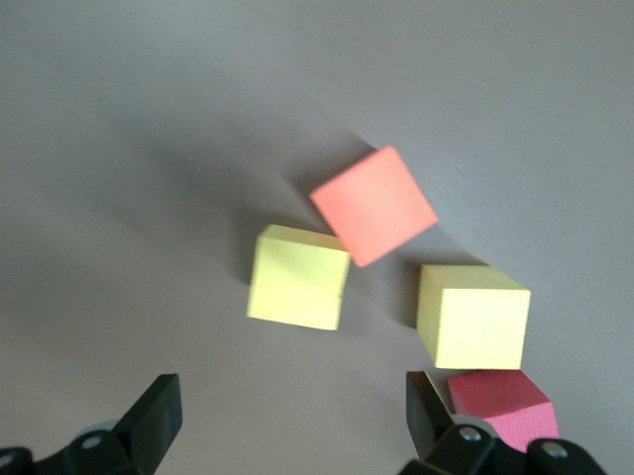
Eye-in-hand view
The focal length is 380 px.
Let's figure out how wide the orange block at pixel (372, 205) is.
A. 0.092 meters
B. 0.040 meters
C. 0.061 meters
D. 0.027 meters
C

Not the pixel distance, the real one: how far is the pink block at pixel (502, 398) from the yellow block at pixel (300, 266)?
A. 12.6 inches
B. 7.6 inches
B

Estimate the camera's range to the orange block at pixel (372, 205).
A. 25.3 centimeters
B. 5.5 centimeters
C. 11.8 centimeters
A

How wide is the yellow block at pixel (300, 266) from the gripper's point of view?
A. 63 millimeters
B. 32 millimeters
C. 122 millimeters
A

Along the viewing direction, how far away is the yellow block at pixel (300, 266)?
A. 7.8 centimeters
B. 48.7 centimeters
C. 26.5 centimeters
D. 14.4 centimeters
C

